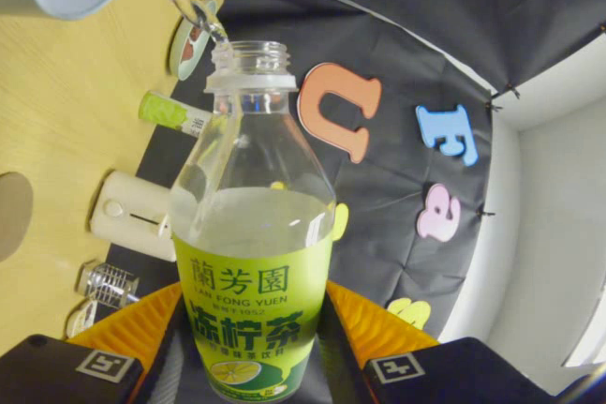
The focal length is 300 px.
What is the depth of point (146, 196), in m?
0.491
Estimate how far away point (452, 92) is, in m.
1.055
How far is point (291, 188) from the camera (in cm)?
9.6
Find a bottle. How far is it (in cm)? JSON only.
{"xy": [252, 202], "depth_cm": 9.3}
